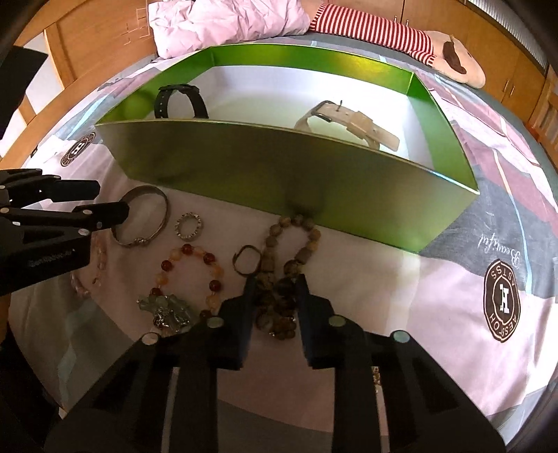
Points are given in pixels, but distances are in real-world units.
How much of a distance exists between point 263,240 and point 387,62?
0.605 meters

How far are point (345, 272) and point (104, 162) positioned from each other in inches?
11.27

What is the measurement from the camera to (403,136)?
0.658ft

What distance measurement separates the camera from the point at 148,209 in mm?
157

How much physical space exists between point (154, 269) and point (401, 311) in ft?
0.552

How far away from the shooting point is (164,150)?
12.3 cm

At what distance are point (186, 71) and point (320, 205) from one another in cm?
23.4

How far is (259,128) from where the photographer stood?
91 mm

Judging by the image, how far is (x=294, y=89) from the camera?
242 mm

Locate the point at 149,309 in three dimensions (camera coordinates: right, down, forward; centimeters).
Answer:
(-7.8, 5.1, 11.0)

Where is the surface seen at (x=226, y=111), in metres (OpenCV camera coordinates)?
(-0.058, -0.139, 0.226)

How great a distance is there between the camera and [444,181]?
0.077 meters

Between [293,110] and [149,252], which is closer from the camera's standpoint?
[149,252]

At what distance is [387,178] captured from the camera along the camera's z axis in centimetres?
9.1

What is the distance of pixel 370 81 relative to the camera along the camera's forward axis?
197 millimetres

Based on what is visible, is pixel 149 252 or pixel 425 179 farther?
pixel 149 252

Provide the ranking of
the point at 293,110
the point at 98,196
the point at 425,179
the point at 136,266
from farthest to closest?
the point at 293,110 → the point at 98,196 → the point at 136,266 → the point at 425,179
